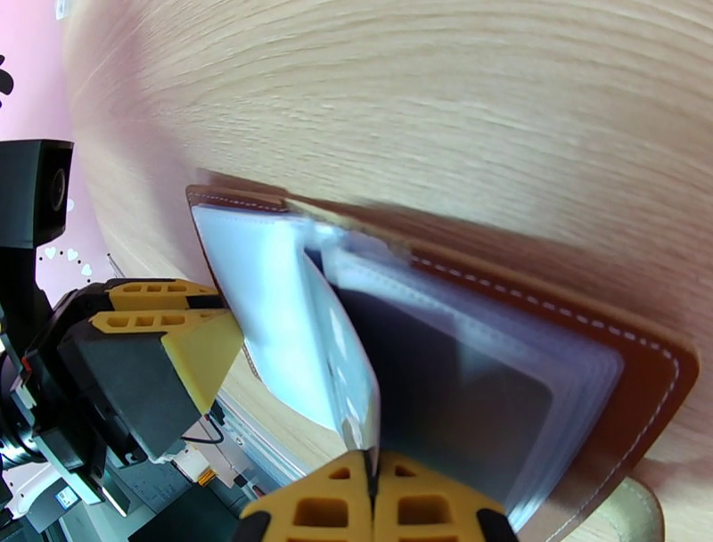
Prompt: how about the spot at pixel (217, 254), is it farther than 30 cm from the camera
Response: No

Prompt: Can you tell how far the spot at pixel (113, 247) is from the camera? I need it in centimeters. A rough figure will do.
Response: 44 cm

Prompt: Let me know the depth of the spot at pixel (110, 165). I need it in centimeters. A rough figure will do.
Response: 24 cm

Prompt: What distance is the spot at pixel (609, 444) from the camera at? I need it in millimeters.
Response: 62 mm

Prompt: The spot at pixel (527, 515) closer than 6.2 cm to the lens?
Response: No

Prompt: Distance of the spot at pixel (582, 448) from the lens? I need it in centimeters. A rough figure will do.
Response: 7 cm

